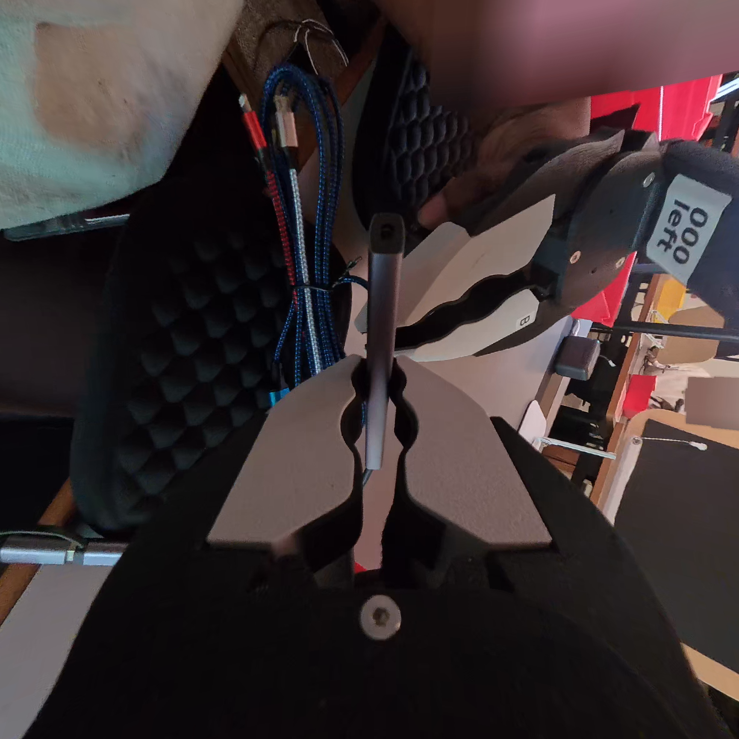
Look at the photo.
When the spot at 343,702 and the slim hub seen at 384,290 are compared by camera distance, the farther is the slim hub seen at 384,290.
The distance from the camera to the spot at 496,333 is 18 centimeters.
The distance between the camera and the spot at 543,721 comes out to 4 centimeters.
